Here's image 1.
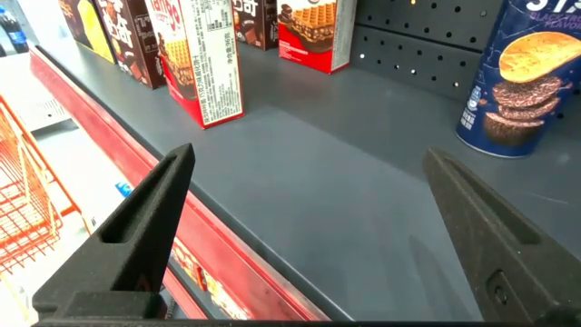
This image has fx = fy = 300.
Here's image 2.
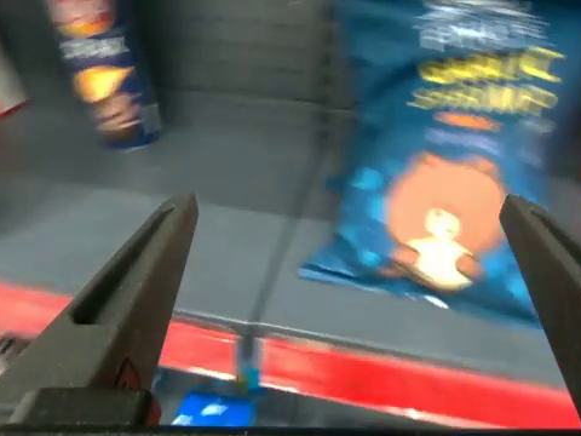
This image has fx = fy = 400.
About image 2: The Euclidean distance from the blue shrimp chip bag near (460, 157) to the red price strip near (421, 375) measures 168 mm.
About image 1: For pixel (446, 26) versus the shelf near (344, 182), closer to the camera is the shelf near (344, 182).
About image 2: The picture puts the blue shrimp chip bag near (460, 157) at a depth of 297 mm.
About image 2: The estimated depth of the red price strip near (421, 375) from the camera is 292 mm.
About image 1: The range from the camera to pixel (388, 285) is 195 mm.
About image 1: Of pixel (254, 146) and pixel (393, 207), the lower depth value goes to pixel (393, 207).
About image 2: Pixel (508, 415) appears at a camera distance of 283 mm.
